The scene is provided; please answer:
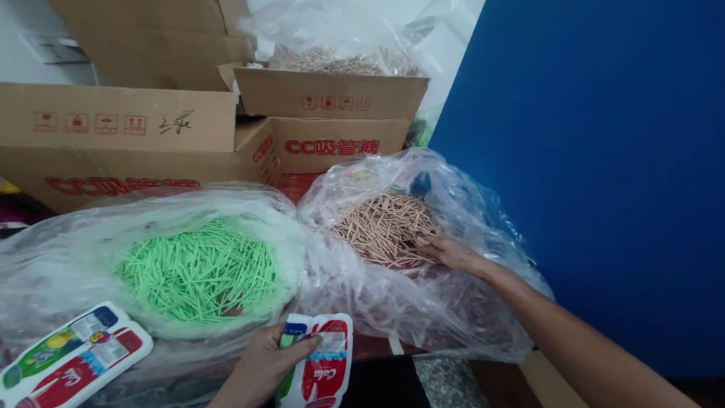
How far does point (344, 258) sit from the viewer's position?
433 mm

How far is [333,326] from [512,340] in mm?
286

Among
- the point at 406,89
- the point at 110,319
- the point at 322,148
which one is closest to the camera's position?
the point at 110,319

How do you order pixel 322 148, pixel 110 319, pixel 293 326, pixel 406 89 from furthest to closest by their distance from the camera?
pixel 322 148, pixel 406 89, pixel 110 319, pixel 293 326

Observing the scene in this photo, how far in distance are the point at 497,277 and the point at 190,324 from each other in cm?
48.0

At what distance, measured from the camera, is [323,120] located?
0.600 metres

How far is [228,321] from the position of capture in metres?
0.340

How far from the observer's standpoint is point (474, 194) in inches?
19.94

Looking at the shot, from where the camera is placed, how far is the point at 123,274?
1.187 ft

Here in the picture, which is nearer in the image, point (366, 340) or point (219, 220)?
point (366, 340)

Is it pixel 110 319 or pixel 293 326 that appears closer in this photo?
pixel 293 326

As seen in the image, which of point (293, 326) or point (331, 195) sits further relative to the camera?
point (331, 195)

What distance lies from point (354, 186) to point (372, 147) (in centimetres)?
26.0

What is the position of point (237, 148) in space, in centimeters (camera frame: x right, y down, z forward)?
(-23.3, -13.6, 38.5)

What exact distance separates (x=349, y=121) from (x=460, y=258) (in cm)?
53.7

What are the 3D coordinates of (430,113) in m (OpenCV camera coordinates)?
(0.209, -0.378, 0.700)

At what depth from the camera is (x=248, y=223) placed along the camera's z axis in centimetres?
36.7

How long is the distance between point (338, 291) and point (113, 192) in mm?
542

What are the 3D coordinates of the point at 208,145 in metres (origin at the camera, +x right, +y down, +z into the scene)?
(-0.276, -0.139, 0.365)

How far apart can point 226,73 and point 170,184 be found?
37.7 cm

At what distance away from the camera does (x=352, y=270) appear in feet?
1.369

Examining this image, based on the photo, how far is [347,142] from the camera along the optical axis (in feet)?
2.258

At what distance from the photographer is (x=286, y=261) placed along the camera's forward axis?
1.282ft
